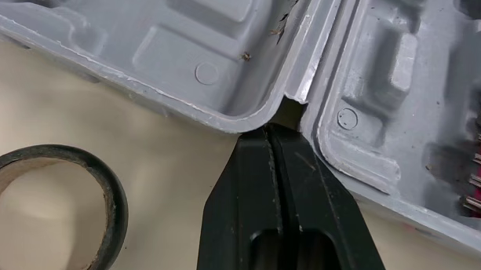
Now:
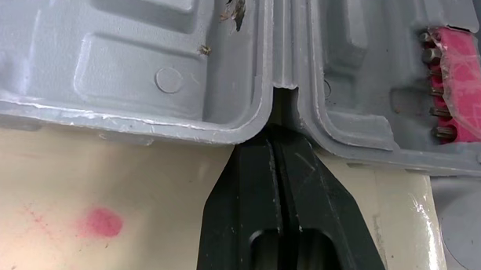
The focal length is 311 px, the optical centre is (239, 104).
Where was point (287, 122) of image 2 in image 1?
moved
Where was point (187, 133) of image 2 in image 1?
moved
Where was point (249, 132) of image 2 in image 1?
moved
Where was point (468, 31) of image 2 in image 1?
out of view
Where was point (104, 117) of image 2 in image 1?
moved
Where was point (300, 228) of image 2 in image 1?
on the gripper
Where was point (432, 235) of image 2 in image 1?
out of view
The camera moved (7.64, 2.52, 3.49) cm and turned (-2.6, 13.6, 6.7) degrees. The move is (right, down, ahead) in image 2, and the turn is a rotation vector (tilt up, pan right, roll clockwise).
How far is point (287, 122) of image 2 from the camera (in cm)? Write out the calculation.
In image 1: it moved, so can't triangulate
Depth ~ 8.3 cm
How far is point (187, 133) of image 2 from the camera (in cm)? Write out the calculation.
In image 1: it moved, so can't triangulate
Depth ~ 6.6 cm
